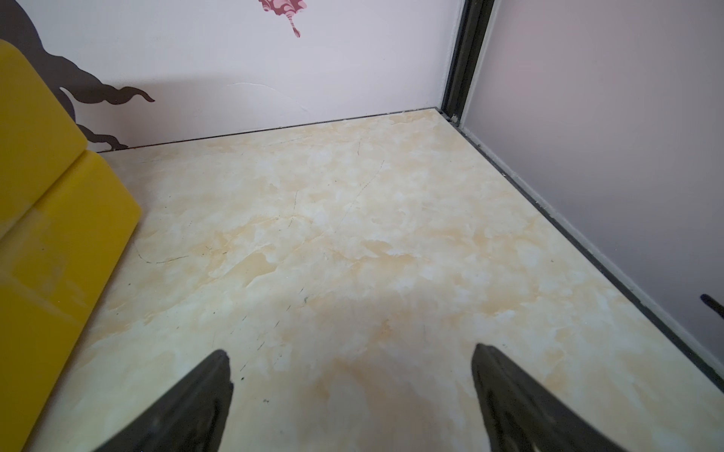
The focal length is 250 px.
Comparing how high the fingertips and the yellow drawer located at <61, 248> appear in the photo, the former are lower.
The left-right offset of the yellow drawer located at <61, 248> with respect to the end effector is 209 mm left.
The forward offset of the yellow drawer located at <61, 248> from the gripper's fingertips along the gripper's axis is 88 mm.
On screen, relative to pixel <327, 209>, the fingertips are lower.
